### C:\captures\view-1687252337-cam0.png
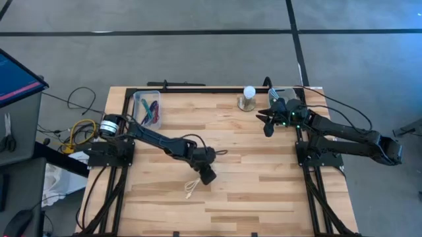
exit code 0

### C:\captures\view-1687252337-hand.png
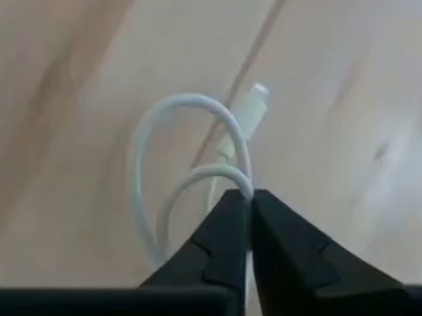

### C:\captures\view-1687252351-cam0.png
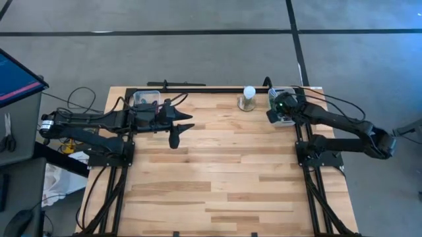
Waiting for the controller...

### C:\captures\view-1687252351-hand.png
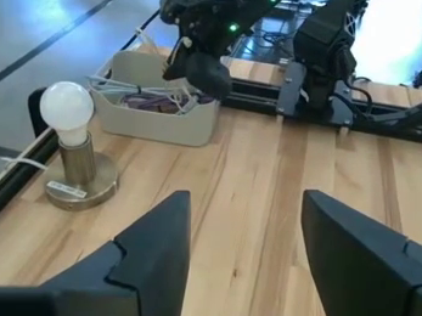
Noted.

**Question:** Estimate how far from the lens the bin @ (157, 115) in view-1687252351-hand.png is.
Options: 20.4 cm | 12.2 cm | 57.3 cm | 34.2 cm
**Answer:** 57.3 cm

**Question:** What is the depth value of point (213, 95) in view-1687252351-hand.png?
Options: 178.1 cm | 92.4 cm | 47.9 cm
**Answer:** 47.9 cm

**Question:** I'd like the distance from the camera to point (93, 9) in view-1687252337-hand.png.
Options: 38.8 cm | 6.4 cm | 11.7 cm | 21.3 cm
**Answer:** 11.7 cm

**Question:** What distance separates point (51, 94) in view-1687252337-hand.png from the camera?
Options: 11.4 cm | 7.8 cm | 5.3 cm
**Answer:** 11.4 cm

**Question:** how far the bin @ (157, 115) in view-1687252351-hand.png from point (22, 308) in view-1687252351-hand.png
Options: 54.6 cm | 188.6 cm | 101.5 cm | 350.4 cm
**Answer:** 54.6 cm

